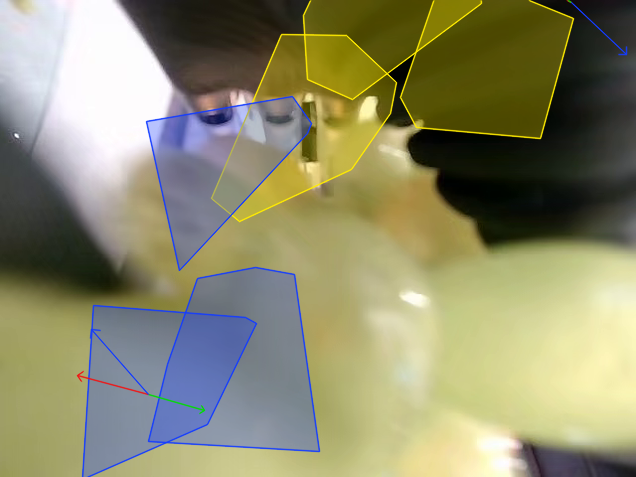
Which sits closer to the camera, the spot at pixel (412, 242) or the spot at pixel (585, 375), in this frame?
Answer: spot at pixel (585, 375)
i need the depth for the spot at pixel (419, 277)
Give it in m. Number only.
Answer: 0.083
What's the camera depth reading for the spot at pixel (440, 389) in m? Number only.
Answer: 0.083
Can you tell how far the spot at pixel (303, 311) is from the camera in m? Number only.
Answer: 0.071
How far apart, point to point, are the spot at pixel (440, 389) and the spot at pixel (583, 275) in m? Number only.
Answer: 0.046
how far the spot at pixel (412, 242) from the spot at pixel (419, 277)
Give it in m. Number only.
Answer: 0.028
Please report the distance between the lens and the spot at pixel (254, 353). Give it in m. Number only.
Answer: 0.068
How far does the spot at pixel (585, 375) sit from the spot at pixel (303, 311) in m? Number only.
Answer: 0.075
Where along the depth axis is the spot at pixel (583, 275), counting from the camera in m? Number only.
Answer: 0.077
